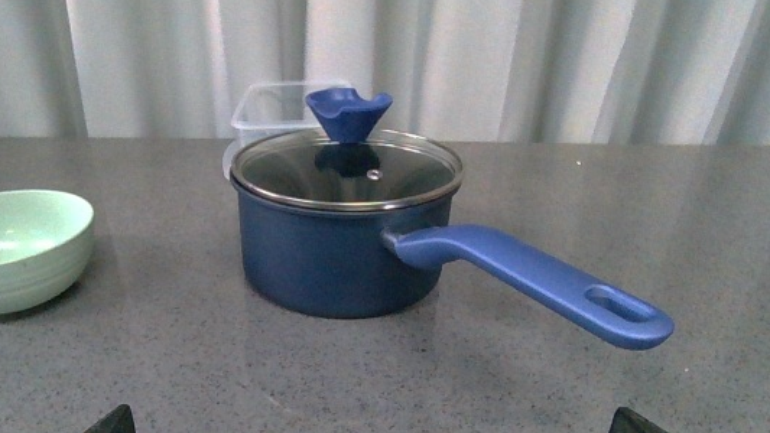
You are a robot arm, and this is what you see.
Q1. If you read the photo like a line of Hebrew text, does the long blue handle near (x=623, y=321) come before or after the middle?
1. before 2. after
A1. 1. before

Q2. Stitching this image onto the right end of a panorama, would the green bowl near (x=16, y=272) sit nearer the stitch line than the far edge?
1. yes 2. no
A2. 1. yes

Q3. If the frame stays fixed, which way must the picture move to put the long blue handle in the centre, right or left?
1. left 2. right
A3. 1. left

